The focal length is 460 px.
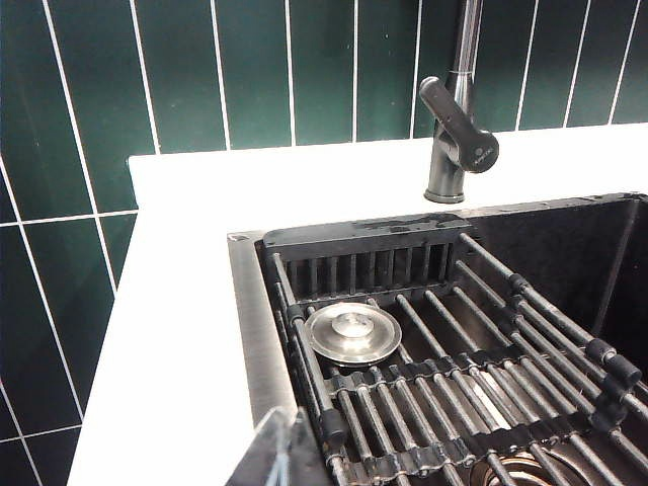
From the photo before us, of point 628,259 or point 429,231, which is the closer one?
point 429,231

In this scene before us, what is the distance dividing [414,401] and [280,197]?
0.302 metres

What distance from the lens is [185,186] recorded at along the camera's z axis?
1.756 ft

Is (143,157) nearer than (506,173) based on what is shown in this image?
Yes

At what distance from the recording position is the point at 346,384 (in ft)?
1.175

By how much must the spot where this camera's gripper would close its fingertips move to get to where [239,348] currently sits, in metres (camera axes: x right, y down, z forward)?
(-0.050, 0.028, 0.196)

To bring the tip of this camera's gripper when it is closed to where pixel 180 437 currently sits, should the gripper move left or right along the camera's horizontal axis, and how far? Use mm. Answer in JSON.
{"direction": "left", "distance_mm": 66}

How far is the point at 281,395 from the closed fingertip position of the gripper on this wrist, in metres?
0.167

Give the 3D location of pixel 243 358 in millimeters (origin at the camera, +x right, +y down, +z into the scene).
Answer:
(-55, 71, 283)

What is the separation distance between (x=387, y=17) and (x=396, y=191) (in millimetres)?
200

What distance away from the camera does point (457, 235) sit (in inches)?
18.38

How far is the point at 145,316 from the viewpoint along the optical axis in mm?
326

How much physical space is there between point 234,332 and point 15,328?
0.401 m

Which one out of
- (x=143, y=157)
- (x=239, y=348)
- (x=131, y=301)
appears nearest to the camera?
(x=239, y=348)

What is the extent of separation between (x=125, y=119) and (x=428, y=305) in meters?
0.379

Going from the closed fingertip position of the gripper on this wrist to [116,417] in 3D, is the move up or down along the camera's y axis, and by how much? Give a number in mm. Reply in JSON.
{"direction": "down", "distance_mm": 53}

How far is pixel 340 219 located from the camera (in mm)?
500

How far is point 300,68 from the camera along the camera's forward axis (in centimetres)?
52.1

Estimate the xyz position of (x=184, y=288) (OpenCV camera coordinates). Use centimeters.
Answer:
(-11.6, 3.4, 36.0)

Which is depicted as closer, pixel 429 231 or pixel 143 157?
pixel 429 231

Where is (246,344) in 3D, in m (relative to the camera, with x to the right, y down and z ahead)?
(-0.055, 0.064, 0.294)

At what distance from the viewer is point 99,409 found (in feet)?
0.810

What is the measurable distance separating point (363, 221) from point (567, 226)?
9.58 inches

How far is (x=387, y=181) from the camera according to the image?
1.944 ft

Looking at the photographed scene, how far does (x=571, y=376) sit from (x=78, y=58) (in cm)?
52.6

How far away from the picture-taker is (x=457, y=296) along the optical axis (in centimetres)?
48.5

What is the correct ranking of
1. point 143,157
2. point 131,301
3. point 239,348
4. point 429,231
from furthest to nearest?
point 143,157, point 429,231, point 131,301, point 239,348
